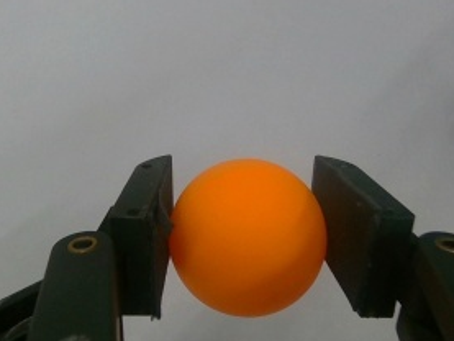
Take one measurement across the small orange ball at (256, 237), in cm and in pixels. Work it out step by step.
Actual span ≈ 4.1 cm
Opposite edges: (171, 237), (326, 237)
Span in pixels = 326 - 171 = 155 px
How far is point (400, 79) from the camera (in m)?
0.25
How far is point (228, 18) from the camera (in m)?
0.27
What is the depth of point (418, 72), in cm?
25.9
